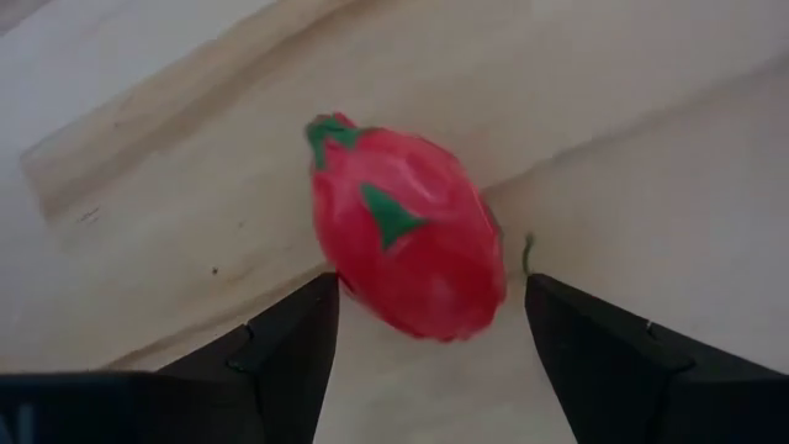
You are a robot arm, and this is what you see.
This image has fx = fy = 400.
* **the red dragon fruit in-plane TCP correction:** 0.01 m left; 0.02 m up.
